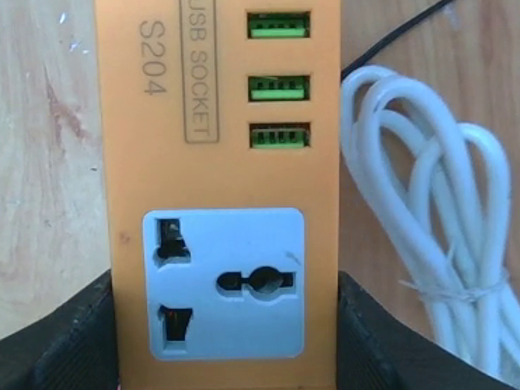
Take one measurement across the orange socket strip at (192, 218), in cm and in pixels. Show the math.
True span ≈ 4.7 cm
Endpoints: (107, 218), (338, 218)
Span in pixels = 338 - 107 = 231 px
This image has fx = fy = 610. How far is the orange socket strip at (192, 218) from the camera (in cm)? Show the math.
Distance = focal length * true span / span in pixels = 610 * 4.7 / 231 = 12.4 cm
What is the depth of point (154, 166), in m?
0.119
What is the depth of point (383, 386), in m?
0.087
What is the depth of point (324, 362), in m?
0.133
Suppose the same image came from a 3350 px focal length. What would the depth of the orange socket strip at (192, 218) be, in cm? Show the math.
Distance = focal length * true span / span in pixels = 3350 * 4.7 / 231 = 68.2 cm
